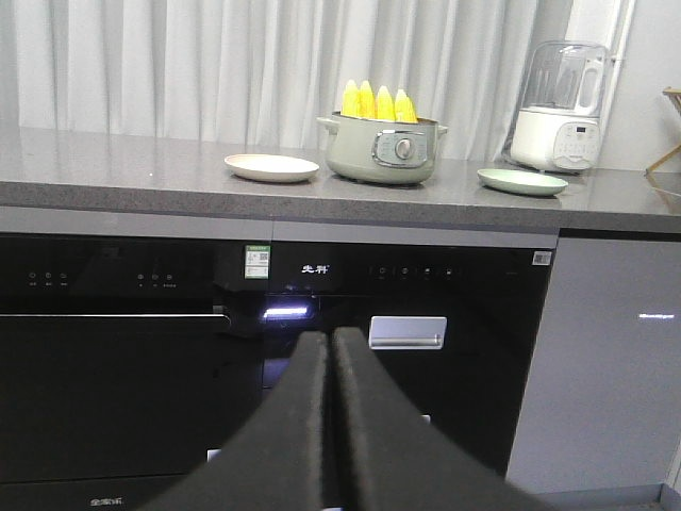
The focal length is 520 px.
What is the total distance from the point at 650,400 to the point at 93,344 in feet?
4.223

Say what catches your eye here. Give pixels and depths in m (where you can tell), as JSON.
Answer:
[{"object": "white blender", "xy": [561, 106], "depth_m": 1.560}, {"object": "cream plate", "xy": [270, 165]}, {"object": "grey counter", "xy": [128, 169]}, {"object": "light green plate", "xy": [521, 180]}, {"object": "pale green pot", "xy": [381, 154], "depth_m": 1.062}]

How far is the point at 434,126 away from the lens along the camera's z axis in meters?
1.106

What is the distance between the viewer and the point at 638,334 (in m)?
1.198

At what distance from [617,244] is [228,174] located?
823 millimetres

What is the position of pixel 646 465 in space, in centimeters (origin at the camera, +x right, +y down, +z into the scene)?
(83.7, 61.0, 139.4)

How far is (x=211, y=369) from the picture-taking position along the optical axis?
1023 mm

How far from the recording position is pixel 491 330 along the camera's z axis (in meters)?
1.130

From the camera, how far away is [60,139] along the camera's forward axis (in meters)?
1.282

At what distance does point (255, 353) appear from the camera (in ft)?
3.380

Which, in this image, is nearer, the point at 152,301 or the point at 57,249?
the point at 57,249

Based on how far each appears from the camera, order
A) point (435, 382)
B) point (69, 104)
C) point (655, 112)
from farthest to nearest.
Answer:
point (655, 112)
point (69, 104)
point (435, 382)

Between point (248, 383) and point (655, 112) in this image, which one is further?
point (655, 112)

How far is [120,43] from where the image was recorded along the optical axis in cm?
140.2

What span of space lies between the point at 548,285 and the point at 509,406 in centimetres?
30.6

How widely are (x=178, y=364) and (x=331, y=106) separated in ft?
2.906

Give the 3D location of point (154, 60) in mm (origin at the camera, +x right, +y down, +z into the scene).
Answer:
(-470, -472, 1437)

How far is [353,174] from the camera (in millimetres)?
1103
